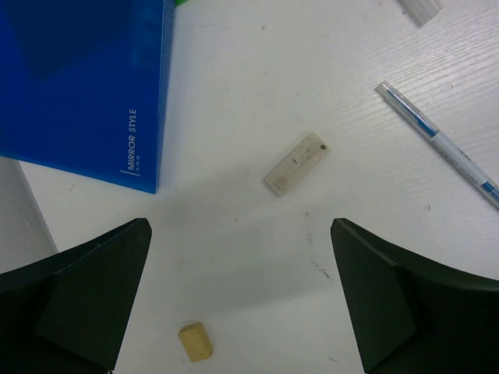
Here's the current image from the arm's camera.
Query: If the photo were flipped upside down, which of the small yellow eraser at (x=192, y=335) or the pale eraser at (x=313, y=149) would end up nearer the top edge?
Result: the small yellow eraser
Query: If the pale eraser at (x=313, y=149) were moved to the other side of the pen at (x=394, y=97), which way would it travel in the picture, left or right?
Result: right
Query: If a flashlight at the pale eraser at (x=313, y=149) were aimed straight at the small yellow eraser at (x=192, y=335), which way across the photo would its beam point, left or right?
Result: left
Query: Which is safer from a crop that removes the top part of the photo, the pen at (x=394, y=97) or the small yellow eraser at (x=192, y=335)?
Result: the small yellow eraser
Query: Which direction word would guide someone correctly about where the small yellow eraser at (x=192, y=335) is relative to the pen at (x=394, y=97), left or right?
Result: left
